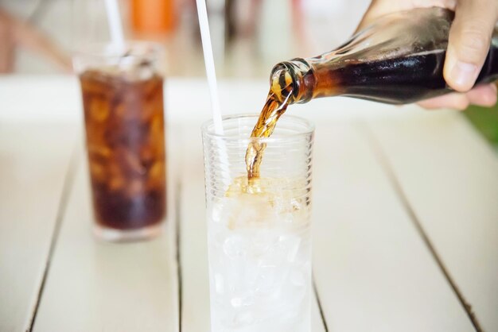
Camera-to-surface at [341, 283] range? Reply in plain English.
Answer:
From the lens, the surface at [341, 283] is about 29.4 in away.
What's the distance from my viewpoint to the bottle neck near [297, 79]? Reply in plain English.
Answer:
From where the picture was taken, the bottle neck near [297, 79] is about 26.1 in away.
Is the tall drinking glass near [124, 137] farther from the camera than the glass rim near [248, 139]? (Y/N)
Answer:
Y
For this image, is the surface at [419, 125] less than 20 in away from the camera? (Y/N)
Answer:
N
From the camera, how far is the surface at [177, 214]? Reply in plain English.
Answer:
The camera is separated from the surface at [177, 214] by 33.5 in.
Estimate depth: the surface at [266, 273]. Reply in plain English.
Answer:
Measured from the camera, the surface at [266, 273] is 25.7 in away.
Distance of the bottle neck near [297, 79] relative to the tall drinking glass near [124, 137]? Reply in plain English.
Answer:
Measured in 3D, the distance from the tall drinking glass near [124, 137] to the bottle neck near [297, 79] is 7.3 in.
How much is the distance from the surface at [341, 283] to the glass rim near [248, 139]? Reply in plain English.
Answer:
The real-world distance between the surface at [341, 283] and the glass rim near [248, 139] is approximately 6.4 in.
